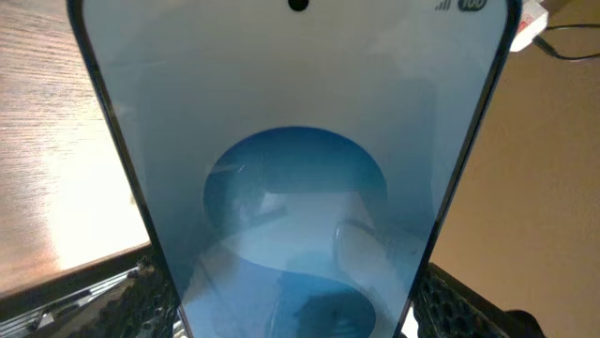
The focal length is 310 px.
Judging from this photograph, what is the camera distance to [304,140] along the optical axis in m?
0.064

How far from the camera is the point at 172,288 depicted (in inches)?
3.52

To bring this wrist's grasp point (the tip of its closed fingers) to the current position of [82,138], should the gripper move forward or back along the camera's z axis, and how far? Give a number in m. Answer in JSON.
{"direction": "forward", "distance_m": 0.077}

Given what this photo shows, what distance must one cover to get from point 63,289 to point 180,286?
1.104 ft

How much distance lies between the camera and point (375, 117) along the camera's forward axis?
0.062 meters

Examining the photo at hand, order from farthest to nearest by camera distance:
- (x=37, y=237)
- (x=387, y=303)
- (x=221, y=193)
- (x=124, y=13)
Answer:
(x=37, y=237) → (x=387, y=303) → (x=221, y=193) → (x=124, y=13)

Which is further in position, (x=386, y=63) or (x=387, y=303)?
(x=387, y=303)

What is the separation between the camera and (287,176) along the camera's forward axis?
69mm

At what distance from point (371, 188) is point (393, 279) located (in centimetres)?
3.4

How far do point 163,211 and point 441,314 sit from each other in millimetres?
74

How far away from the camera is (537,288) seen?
0.696m

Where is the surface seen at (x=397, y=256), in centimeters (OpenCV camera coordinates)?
(2.7, 2.4, 8.3)

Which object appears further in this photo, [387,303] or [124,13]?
[387,303]

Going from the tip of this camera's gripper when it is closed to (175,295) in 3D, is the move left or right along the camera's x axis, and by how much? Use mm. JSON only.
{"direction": "left", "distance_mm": 36}

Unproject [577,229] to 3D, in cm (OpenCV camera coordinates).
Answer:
(59.9, 13.0, 65.3)

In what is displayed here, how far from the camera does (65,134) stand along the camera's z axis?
0.163 m

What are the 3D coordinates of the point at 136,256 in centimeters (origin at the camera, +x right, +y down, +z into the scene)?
(-20.4, 10.8, 37.5)

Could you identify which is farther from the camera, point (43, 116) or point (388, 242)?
point (43, 116)

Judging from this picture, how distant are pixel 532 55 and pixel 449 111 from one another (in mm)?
837

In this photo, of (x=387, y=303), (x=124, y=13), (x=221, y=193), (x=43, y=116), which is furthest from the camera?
(x=43, y=116)

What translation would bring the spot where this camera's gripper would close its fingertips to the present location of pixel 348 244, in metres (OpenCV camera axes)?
(0.014, -0.014, -0.015)

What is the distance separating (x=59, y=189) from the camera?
0.649 ft

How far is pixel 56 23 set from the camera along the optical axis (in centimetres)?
11.5

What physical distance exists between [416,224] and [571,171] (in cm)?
80.4

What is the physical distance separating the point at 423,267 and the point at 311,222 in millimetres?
36

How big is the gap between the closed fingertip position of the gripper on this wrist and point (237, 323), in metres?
0.026

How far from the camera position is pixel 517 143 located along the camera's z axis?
0.706 m
